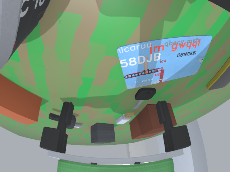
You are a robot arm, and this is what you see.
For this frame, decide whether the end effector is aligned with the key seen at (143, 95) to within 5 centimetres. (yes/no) Yes.
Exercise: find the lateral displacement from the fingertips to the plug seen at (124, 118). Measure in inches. right 0.6
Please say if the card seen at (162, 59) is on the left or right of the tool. right
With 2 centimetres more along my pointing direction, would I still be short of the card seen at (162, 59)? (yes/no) No.
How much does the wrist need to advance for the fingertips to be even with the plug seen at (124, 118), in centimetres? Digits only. 1.0
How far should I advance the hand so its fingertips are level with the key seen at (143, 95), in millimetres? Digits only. 11
